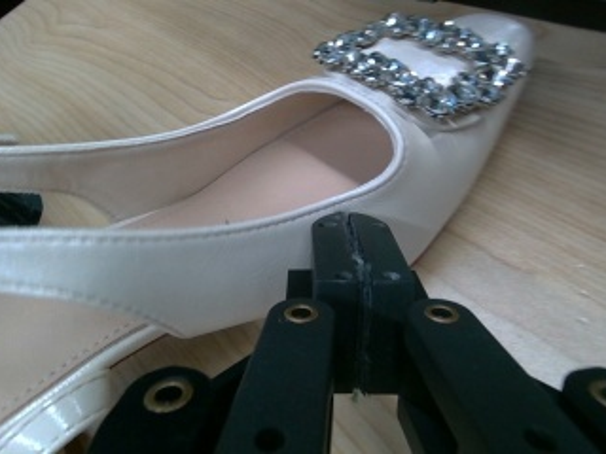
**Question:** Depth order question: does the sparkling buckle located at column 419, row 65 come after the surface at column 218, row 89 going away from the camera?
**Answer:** no

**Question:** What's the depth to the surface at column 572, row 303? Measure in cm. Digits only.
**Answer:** 11.0

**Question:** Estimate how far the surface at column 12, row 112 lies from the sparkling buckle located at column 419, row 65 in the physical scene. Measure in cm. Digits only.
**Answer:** 26.9

